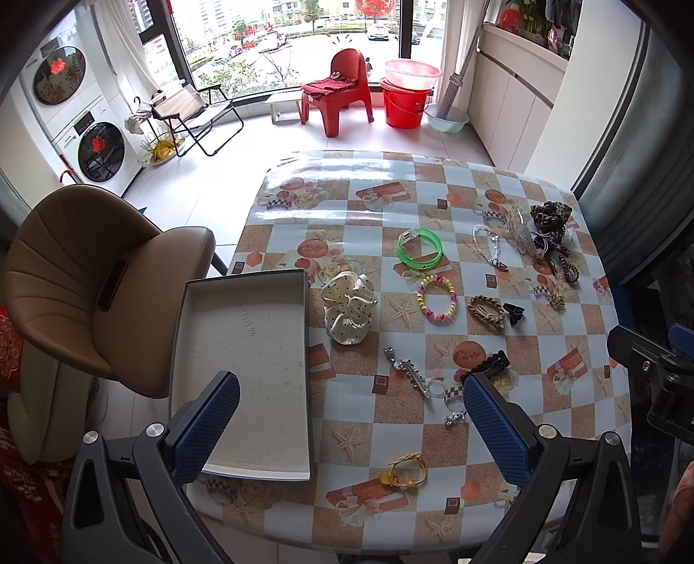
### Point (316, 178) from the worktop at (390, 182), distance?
6.0 inches

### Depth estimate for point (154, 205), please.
54.4 inches

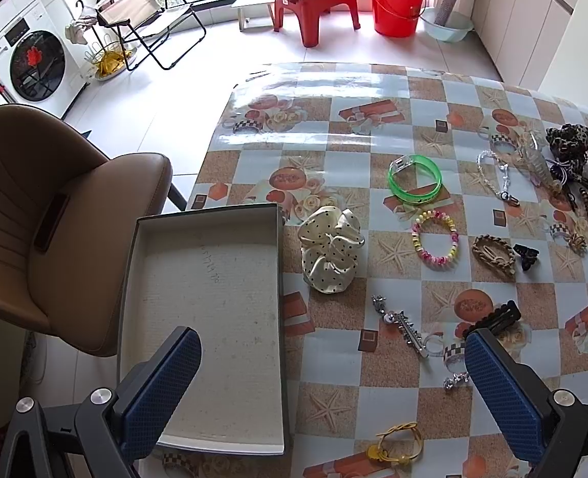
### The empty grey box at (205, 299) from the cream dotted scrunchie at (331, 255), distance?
6.5 inches

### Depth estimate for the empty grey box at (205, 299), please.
14.9 inches

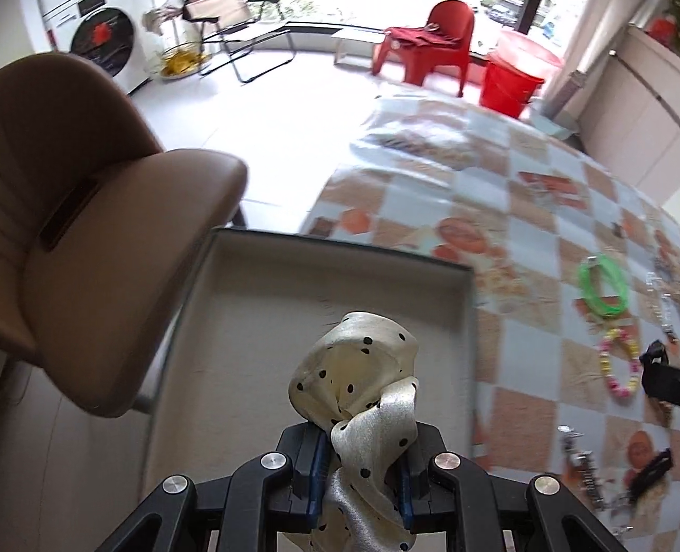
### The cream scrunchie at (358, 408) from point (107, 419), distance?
38.0 inches

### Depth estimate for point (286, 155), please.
46.8 inches

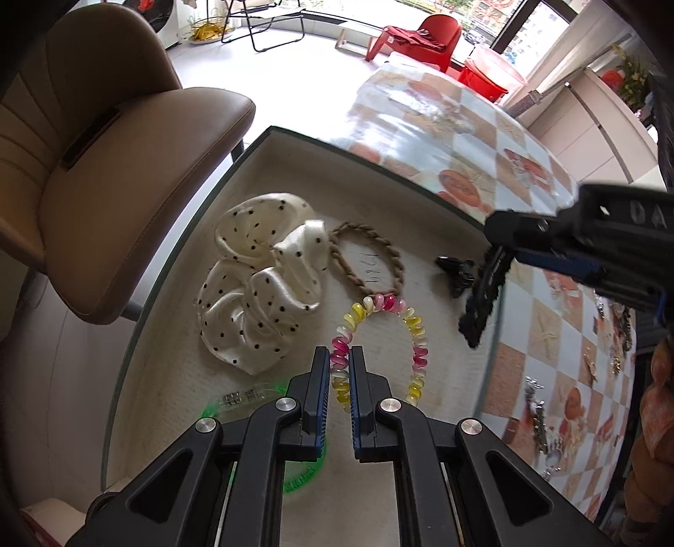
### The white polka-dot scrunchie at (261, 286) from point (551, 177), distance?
18.1 inches

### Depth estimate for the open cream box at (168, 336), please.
5.3 inches

